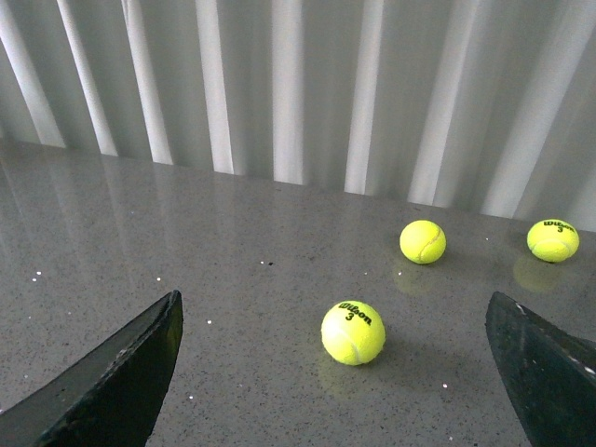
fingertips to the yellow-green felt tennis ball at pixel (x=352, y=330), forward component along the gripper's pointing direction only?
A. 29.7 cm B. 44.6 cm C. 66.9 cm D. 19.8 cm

D

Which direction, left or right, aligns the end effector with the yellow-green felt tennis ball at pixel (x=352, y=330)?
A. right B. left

A

